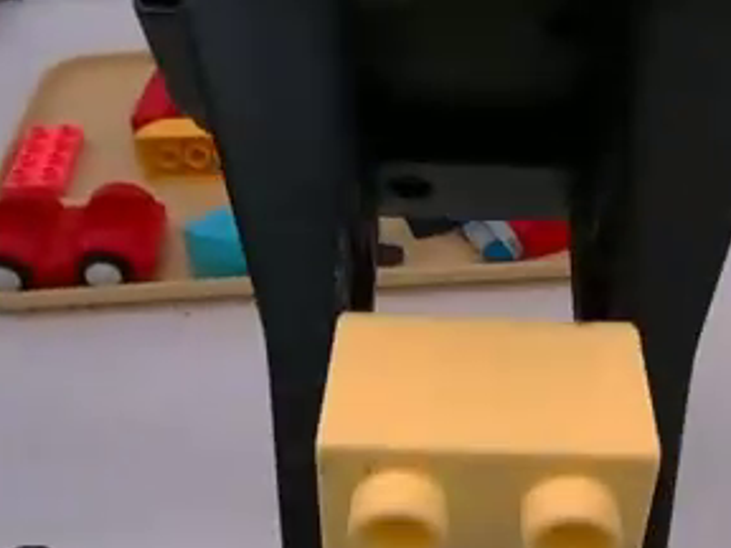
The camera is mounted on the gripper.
1. Estimate the distance between the camera and point <247, 69>.
A. 0.02 meters
B. 0.04 meters
C. 0.12 meters
D. 0.07 meters
C.
2. Is the small yellow block at <488, 402> less than 0.059 meters from the camera?
A. No
B. Yes
A.
3. Point <313, 196>: less than 0.2 meters from camera?
A. Yes
B. No
A.
4. Find the real distance, not the image one, between point <351, 485> and point <16, 488>.
A. 0.36 meters
B. 0.23 meters
C. 0.55 meters
A.
5. Point <671, 280> or point <74, 49>, farther from camera?
A. point <74, 49>
B. point <671, 280>
A.
6. Work out how far point <247, 69> is from the small yellow block at <488, 402>.
A. 0.10 meters
B. 0.05 meters
B.
